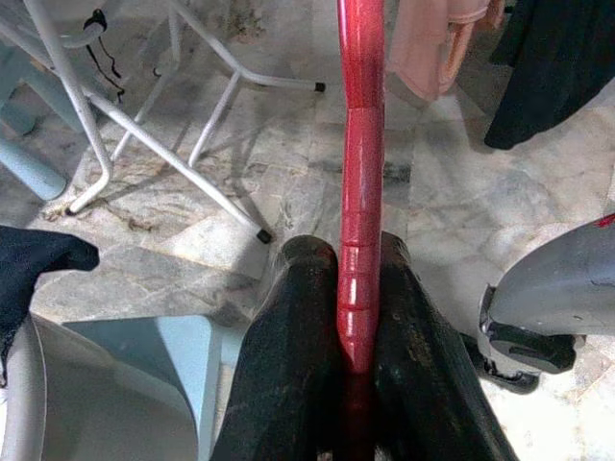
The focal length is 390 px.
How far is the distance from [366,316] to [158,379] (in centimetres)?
51.2

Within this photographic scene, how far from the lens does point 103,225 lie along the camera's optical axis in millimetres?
1022

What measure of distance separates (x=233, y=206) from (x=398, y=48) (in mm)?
483

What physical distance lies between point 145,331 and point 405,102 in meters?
0.838

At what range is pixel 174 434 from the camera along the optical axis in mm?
421

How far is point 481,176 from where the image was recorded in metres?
0.900

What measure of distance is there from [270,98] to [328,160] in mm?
296

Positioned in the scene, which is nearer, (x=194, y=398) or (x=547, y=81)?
(x=194, y=398)

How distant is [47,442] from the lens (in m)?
0.225

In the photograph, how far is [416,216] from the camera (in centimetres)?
87.8

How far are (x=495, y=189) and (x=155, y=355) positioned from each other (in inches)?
30.33

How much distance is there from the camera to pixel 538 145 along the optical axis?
916 millimetres

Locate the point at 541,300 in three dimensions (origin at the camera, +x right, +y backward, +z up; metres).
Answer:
(0.205, -0.341, -0.063)

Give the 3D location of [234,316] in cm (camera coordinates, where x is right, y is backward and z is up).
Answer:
(-16.2, -84.1, -18.9)

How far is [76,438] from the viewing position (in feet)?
0.814

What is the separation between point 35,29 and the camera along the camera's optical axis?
2.164 feet

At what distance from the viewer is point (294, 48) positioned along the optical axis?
121.0 cm

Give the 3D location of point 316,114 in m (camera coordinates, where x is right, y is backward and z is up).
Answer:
(0.019, -1.064, 0.313)

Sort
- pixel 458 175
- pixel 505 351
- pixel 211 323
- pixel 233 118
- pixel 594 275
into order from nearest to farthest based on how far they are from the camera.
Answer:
pixel 594 275 < pixel 505 351 < pixel 211 323 < pixel 458 175 < pixel 233 118

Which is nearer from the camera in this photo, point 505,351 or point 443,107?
point 505,351

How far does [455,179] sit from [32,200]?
3.793 ft

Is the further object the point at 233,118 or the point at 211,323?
the point at 233,118

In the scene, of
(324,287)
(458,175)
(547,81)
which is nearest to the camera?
(324,287)
